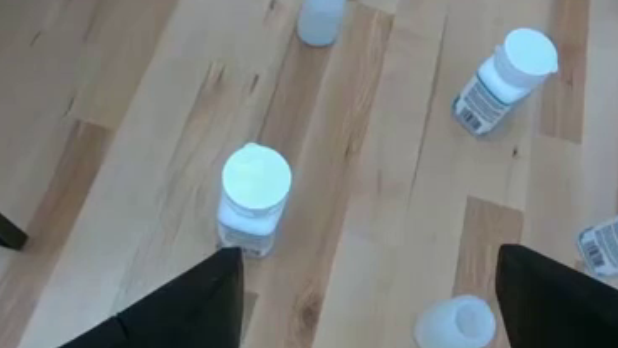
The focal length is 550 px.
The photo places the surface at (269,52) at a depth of 44 cm.
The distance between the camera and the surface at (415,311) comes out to 37 cm.
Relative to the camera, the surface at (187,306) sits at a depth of 8 cm.
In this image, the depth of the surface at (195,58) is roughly 43 cm.
